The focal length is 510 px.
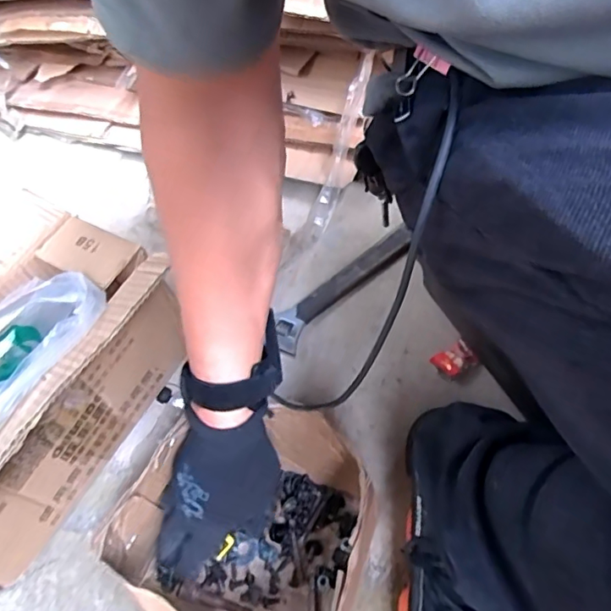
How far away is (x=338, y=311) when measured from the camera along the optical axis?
633mm

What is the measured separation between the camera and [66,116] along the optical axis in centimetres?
89.6

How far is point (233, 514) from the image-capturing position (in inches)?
16.42

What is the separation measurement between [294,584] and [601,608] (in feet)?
1.170

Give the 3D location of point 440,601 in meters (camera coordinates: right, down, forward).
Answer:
(0.100, 0.210, 0.407)

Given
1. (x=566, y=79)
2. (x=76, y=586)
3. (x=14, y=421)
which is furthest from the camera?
(x=76, y=586)

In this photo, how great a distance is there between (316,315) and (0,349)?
0.320 meters

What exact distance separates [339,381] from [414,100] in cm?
37.8

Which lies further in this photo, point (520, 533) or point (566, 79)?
point (520, 533)

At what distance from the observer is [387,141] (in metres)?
0.316

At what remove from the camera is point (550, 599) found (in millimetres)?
223

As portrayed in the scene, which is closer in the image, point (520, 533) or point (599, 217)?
point (599, 217)

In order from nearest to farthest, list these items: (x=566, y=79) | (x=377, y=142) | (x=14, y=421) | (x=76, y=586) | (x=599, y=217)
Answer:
(x=599, y=217), (x=566, y=79), (x=377, y=142), (x=14, y=421), (x=76, y=586)

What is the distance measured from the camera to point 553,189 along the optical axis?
0.615 ft

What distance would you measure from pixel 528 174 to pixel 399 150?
0.112 m

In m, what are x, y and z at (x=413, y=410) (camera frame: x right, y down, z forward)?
(0.115, 0.105, 0.555)

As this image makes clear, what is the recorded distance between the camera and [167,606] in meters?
0.418

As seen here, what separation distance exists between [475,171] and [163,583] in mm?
455

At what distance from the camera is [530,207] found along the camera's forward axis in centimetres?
19.0

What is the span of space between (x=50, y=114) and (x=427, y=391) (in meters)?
0.815

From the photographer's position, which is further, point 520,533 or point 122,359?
point 122,359

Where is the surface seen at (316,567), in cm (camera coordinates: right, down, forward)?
(1.2, 22.4, 49.5)

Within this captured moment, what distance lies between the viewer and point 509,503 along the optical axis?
0.281m
